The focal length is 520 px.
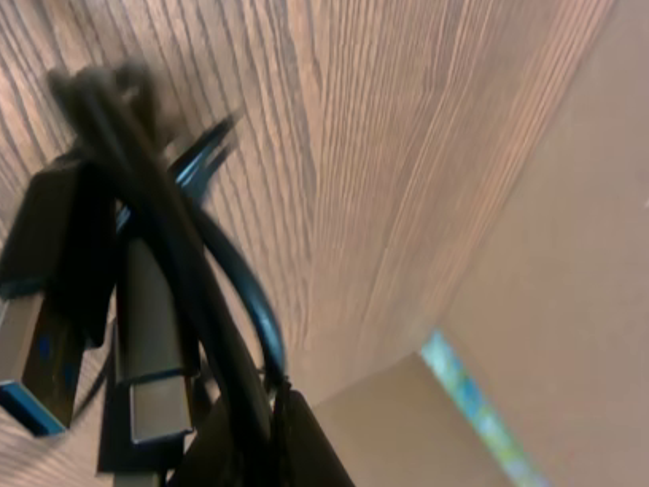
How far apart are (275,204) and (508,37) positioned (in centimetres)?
19.7

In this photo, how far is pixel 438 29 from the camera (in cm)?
32.0

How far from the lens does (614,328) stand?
1.826 feet

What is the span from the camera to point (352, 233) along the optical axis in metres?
0.466

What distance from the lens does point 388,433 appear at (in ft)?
2.866

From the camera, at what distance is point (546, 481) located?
2.648ft

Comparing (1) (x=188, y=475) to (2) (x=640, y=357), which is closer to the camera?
(1) (x=188, y=475)

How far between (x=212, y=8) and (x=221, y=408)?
19.9cm

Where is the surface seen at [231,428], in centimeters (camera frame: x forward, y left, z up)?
(7.5, 1.4, -2.7)

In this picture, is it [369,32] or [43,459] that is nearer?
[369,32]

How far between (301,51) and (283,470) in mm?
246

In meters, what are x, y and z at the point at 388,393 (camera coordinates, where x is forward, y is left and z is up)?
(0.909, -0.107, -0.257)

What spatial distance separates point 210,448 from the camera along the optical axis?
68 millimetres

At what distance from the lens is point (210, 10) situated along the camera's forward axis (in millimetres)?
226

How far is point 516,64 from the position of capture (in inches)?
15.66

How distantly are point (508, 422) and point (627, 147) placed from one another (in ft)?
1.687

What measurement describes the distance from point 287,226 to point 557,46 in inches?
9.79

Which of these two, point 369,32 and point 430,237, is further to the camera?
point 430,237

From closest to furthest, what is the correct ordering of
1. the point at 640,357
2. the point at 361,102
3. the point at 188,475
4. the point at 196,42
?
the point at 188,475
the point at 196,42
the point at 361,102
the point at 640,357

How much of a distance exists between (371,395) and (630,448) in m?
0.391

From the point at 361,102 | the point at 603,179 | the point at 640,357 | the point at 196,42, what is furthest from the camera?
the point at 640,357

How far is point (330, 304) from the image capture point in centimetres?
56.7

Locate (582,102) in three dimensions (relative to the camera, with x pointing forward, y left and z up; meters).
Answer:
(0.470, -0.223, 0.123)
